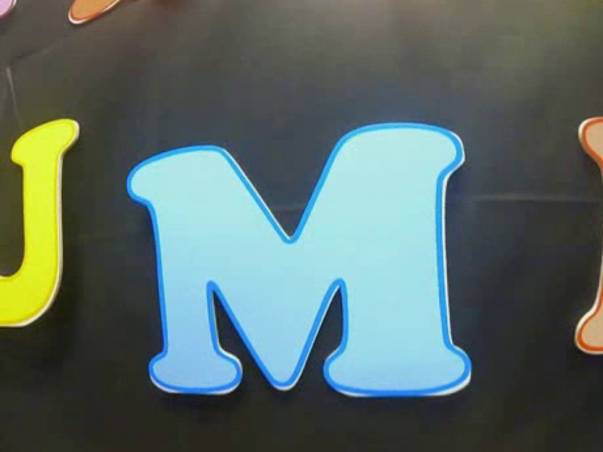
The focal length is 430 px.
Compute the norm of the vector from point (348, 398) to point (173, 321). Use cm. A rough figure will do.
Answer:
Roughly 21 cm in a straight line.
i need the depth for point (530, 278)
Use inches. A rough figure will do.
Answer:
Somewhere near 14 in.
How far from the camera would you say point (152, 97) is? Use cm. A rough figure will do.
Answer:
The camera is 45 cm from point (152, 97).
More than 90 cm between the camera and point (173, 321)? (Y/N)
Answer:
N
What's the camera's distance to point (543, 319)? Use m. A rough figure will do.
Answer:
Roughly 0.36 m from the viewpoint.
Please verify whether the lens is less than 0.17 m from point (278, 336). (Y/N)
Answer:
N
